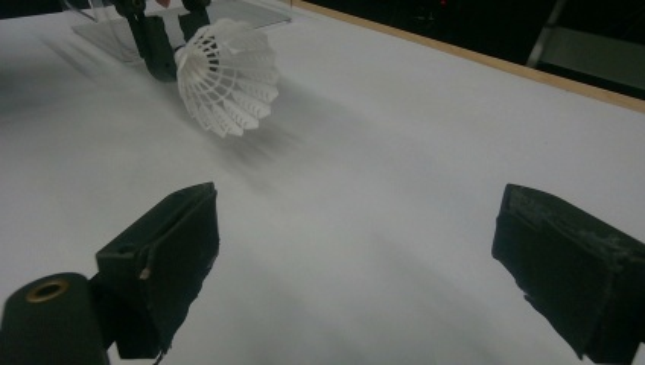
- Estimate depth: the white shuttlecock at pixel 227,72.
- 7.7 in
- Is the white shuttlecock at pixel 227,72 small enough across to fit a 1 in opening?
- no
